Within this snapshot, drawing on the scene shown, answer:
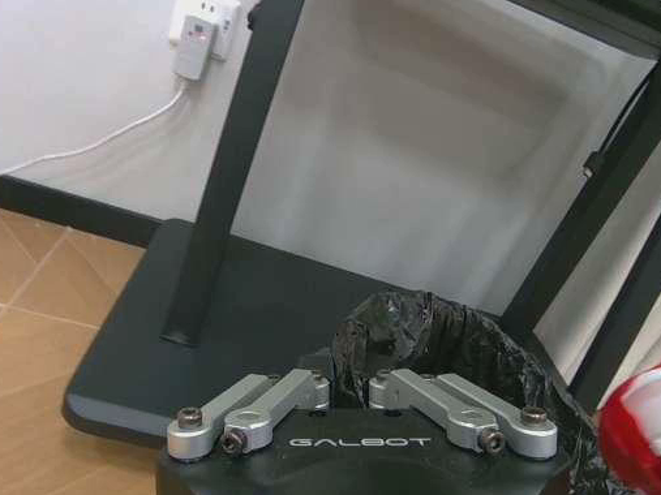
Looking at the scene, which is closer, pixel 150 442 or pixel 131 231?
pixel 150 442

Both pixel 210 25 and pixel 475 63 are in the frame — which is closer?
pixel 210 25

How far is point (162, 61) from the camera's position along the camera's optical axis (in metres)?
0.762

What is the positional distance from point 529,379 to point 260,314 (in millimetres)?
472

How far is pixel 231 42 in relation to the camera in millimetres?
753

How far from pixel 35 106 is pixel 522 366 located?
2.619ft

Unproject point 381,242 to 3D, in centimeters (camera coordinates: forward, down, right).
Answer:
(94.0, -0.8, 9.2)

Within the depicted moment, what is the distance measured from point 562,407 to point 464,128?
0.634 meters

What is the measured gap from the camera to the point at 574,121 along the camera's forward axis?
33.70 inches

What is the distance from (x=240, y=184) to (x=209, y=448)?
1.377 ft

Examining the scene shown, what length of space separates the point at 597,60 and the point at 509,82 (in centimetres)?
14.0

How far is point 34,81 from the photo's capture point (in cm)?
76.1

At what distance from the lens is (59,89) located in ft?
2.524

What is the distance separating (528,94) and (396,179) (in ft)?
0.813

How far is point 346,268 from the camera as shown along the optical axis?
0.960 metres

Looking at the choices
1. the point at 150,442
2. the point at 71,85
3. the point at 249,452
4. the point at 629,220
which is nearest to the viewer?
the point at 249,452

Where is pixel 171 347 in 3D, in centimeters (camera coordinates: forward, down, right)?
(59.4, 11.6, -18.6)

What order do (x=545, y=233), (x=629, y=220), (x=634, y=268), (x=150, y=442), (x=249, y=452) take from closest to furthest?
(x=249, y=452) → (x=150, y=442) → (x=634, y=268) → (x=629, y=220) → (x=545, y=233)

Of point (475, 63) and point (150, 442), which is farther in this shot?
point (475, 63)

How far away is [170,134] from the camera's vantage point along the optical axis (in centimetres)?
81.6

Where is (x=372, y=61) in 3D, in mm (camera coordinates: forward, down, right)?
(786, -284, 63)

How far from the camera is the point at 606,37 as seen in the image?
0.675 metres

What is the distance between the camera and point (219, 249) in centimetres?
57.1
